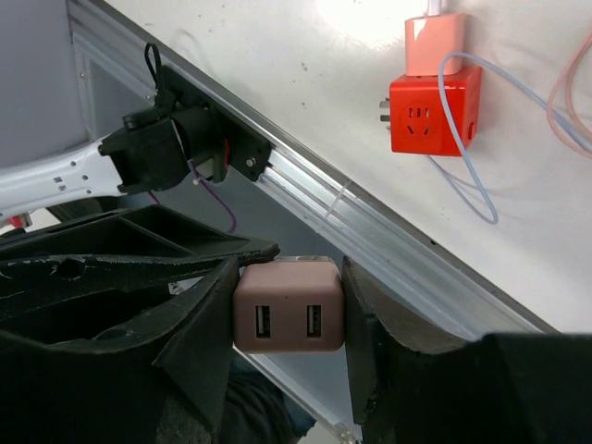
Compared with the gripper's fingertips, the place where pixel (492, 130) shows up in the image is higher.
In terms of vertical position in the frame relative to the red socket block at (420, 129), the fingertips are further down.
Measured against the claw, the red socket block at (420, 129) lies right.
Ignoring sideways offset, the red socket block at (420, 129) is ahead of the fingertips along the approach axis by 6.4 in.
